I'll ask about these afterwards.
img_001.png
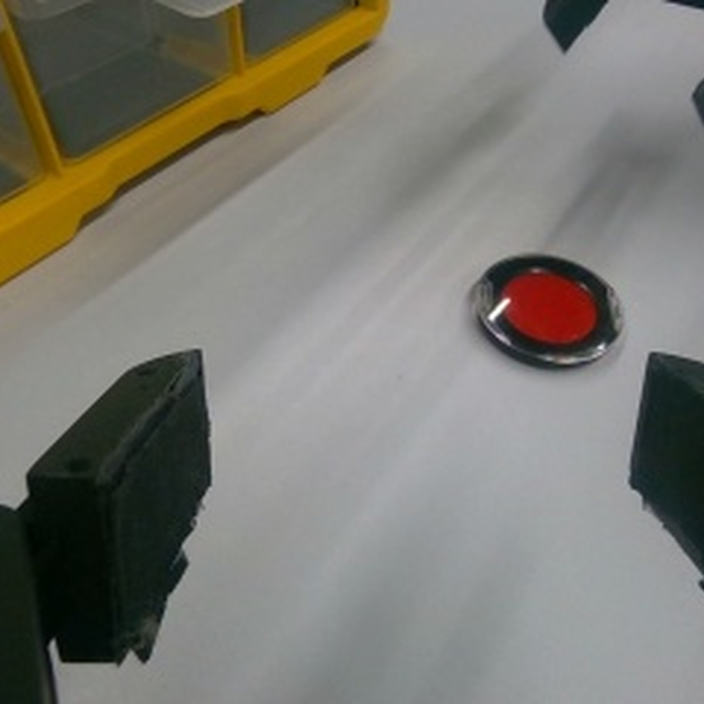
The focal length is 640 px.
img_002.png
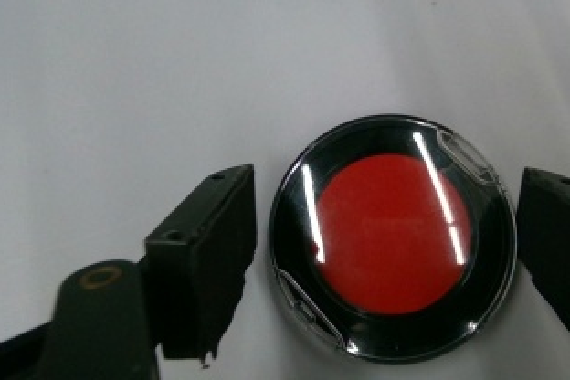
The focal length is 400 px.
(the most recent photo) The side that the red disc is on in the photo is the right.
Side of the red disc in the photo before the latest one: right.
